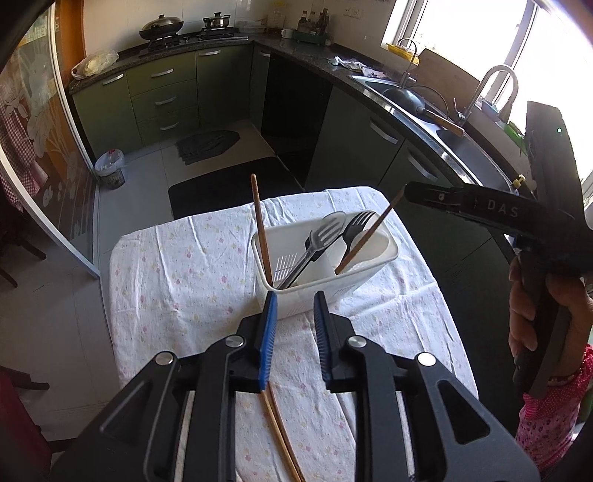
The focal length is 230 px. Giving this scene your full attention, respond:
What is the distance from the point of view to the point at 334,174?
3.389 ft

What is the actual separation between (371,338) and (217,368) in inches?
12.61

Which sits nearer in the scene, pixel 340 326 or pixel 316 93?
pixel 340 326

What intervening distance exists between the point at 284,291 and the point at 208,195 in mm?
1274

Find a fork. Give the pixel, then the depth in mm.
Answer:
(358, 223), 248 mm

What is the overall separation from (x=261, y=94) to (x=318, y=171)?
764 millimetres

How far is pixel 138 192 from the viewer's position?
4.079 feet

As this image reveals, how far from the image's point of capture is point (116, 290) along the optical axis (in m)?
0.29

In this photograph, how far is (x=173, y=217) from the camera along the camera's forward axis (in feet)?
3.93

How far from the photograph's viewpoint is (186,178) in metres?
1.36

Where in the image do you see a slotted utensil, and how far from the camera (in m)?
[322,237], 0.239 m

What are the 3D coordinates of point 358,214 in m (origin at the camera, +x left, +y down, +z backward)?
(-0.070, -0.031, -0.241)

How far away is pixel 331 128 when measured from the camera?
0.91 metres

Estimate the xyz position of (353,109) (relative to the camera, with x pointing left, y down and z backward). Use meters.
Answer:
(-0.226, -0.512, -0.749)

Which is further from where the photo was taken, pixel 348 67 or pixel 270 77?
pixel 270 77

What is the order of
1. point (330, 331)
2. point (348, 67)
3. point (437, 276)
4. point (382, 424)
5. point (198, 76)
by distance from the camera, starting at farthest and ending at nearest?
point (198, 76)
point (348, 67)
point (437, 276)
point (330, 331)
point (382, 424)

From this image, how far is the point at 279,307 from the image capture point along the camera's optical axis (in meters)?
0.24

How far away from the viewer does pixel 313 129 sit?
1025mm

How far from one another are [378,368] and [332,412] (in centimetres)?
28.0

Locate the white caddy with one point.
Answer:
(326, 267)
